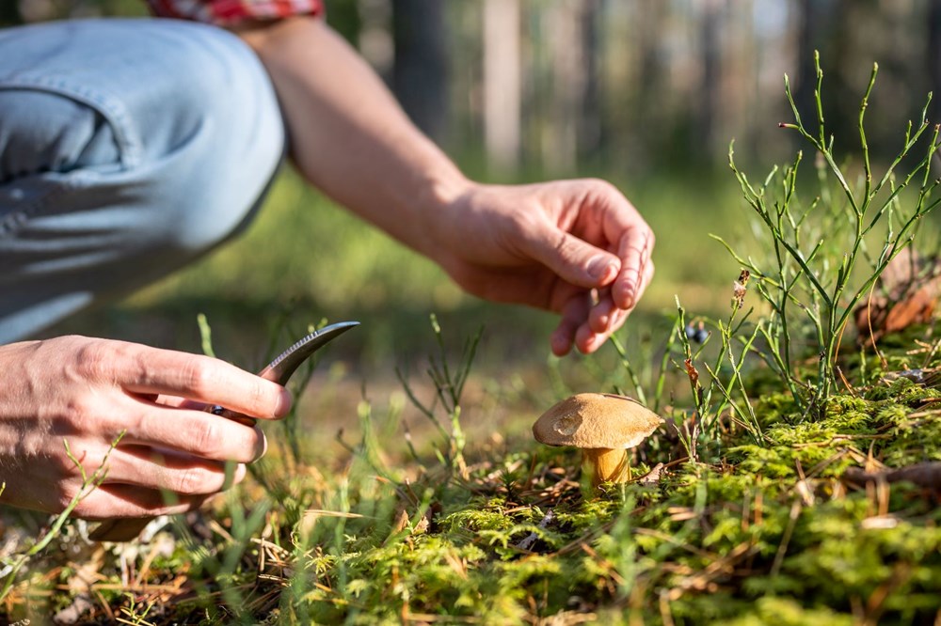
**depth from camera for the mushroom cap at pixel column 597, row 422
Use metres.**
0.562 m

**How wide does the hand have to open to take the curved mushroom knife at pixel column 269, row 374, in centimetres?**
2.1 cm

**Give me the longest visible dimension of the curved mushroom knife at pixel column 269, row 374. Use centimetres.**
18.6 cm

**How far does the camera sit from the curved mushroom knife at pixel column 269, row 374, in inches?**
23.7 in

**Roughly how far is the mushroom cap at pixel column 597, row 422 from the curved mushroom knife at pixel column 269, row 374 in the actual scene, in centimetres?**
17.9 cm

